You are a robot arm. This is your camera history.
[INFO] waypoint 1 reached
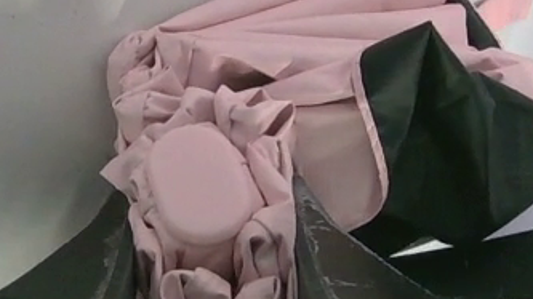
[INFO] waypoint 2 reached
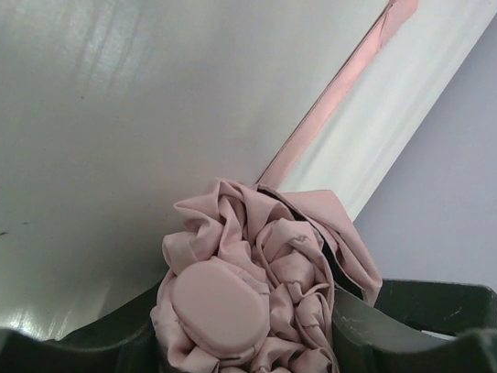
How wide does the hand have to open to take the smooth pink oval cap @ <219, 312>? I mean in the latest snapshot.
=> My estimate is 2.4 cm.
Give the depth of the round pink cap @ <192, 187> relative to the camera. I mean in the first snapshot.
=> About 11.6 cm.
